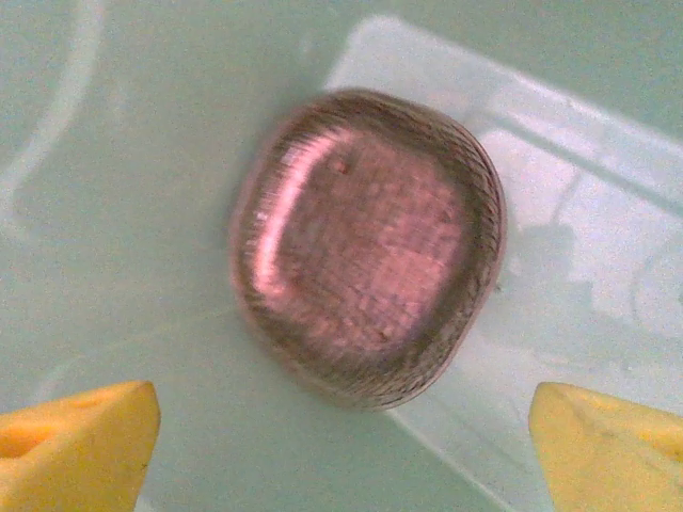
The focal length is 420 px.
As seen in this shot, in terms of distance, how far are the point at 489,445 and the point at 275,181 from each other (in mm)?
187

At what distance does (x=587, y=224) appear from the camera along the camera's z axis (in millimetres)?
204

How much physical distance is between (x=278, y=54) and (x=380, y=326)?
6.20 inches

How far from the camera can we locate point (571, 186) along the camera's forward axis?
8.12 inches

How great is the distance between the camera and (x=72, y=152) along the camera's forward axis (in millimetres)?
172

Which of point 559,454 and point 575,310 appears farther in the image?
point 575,310

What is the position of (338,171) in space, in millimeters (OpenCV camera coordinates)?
(0, -46, 226)

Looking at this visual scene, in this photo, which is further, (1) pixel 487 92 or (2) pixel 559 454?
(1) pixel 487 92

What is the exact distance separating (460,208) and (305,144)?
88 mm

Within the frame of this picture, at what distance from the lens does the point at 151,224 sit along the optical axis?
22.0cm

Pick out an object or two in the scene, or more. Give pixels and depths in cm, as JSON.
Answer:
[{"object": "smoky-brown plates", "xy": [367, 240], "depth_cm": 22.8}, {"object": "mint-green plastic bin", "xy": [128, 128], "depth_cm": 18.3}]

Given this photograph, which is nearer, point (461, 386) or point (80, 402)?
point (80, 402)

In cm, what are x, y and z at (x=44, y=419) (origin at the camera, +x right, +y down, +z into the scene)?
(-5.2, 2.9, 7.3)

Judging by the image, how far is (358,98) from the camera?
20.7 cm

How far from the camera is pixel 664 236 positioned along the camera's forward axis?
0.191 metres

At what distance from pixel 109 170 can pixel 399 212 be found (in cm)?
13.9

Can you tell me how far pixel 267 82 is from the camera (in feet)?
0.750

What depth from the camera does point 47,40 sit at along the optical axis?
0.157m
